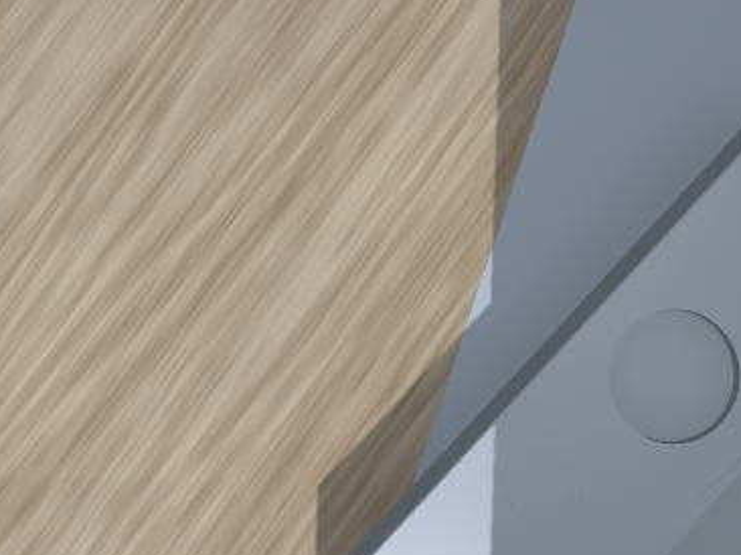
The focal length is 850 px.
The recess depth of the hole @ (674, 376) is 3 millimeters.
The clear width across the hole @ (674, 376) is 35 millimeters.
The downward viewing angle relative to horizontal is 88 deg.
